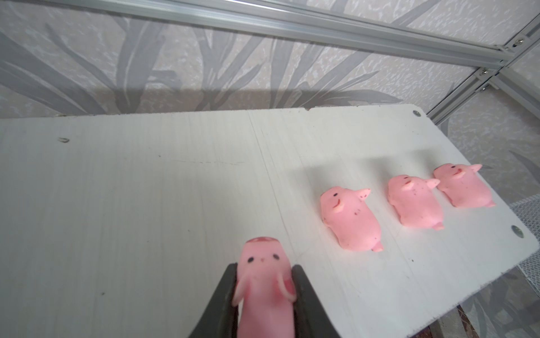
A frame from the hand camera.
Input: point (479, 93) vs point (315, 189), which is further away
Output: I think point (479, 93).
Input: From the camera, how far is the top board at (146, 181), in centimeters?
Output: The top board at (146, 181) sits about 13.3 cm away.
